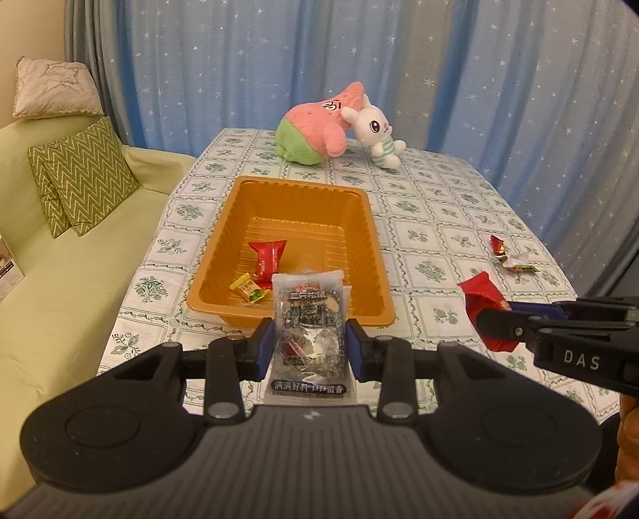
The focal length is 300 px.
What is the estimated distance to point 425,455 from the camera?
0.045m

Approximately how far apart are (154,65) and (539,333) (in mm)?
1407

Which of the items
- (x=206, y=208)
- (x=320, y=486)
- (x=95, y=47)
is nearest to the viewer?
(x=320, y=486)

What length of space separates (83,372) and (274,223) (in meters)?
0.704

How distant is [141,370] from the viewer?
0.252 feet

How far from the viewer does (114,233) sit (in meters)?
0.911

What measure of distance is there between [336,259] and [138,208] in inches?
37.19

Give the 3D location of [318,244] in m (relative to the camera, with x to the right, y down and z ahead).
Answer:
(0.012, -0.013, 0.466)

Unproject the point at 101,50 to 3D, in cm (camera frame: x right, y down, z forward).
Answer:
(-93.5, -90.1, 84.3)

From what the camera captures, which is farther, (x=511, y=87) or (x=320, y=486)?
(x=511, y=87)

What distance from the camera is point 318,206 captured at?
0.490 metres

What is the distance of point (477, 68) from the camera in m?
0.705

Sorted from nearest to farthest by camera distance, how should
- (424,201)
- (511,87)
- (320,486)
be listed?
(320,486)
(424,201)
(511,87)

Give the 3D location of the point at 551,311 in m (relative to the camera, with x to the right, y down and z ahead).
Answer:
(0.165, 0.041, 0.152)

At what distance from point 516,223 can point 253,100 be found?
3.029 feet

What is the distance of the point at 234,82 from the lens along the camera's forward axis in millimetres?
919

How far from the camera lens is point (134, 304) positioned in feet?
1.096

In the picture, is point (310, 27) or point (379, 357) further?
point (310, 27)

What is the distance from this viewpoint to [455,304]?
40.0 centimetres

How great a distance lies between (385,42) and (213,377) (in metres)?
1.008

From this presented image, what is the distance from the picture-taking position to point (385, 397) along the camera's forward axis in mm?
66

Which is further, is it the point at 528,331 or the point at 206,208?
the point at 206,208

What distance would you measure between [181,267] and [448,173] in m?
0.721
